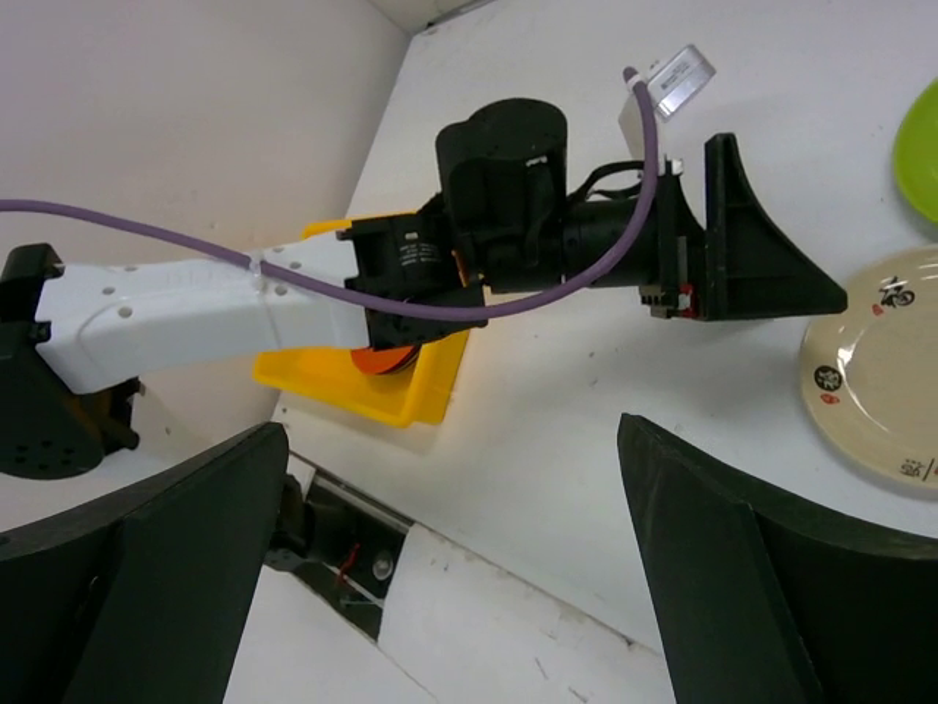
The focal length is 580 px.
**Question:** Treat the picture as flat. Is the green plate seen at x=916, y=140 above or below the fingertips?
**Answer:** above

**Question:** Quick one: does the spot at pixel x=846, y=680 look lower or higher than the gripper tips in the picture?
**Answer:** lower

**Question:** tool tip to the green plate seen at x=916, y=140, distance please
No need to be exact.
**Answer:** 41 cm

